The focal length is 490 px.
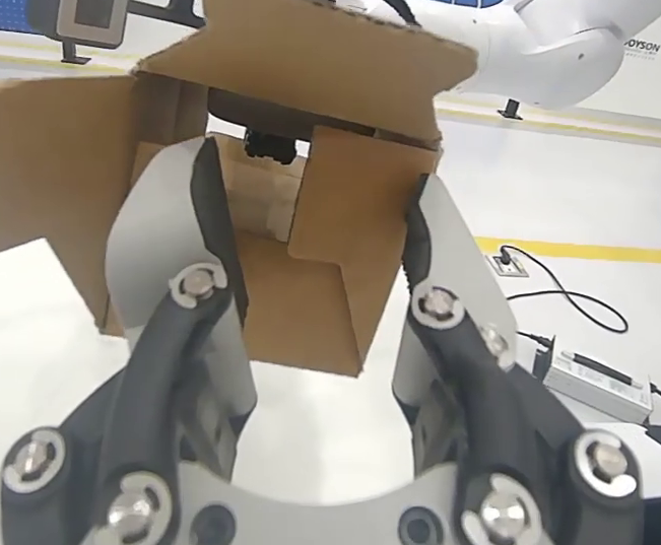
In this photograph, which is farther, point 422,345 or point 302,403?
point 302,403

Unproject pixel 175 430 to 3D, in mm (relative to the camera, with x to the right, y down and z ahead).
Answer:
(-22, 23, 74)

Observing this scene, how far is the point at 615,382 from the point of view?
1.27m

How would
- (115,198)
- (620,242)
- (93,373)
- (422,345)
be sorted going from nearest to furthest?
(422,345)
(115,198)
(93,373)
(620,242)

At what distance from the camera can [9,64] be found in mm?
2528

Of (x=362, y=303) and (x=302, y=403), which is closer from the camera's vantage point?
(x=362, y=303)

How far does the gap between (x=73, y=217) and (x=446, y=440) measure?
9.3 cm

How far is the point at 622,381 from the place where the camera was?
128.0cm

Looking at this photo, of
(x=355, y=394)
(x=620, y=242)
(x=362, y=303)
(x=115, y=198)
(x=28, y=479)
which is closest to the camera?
(x=28, y=479)

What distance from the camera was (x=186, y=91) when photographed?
122 millimetres

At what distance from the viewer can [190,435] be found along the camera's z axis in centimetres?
7.9

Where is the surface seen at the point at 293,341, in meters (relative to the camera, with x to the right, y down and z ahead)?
(-0.011, 0.020, 0.152)

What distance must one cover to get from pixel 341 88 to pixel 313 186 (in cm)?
3.3

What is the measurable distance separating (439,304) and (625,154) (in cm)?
358.5

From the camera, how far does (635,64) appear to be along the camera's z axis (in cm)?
323.9

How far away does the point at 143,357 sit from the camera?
79 mm

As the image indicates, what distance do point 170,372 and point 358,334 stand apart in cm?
8.1

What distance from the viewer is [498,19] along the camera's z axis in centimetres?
41.4

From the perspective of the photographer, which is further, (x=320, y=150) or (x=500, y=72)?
(x=500, y=72)

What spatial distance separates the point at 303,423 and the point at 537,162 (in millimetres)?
2709

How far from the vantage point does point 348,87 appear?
9.7 cm

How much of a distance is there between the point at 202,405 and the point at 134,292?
0.086 ft

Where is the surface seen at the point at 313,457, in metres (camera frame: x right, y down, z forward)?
(-0.012, 0.123, 0.351)
